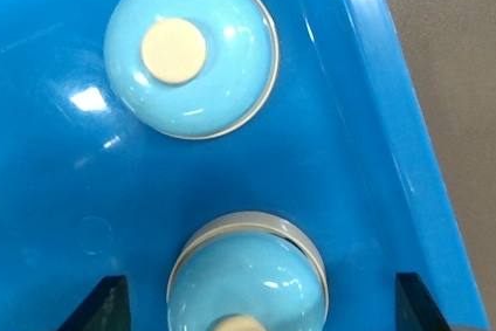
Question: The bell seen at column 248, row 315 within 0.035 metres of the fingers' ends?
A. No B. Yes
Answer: B

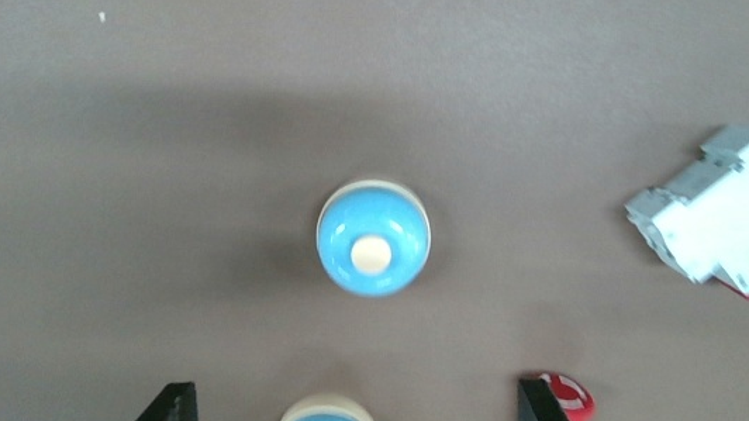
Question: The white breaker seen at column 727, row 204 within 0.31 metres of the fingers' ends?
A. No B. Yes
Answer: B

